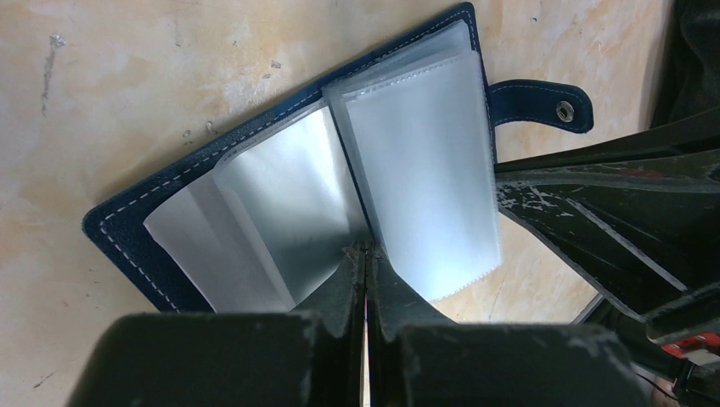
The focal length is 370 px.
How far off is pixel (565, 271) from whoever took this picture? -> 0.304 m
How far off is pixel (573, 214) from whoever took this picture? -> 0.140 m
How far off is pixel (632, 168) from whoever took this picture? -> 0.120 m
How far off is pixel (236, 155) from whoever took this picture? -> 0.109 m
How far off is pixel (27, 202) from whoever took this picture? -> 0.087 m
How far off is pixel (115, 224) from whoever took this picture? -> 0.097 m
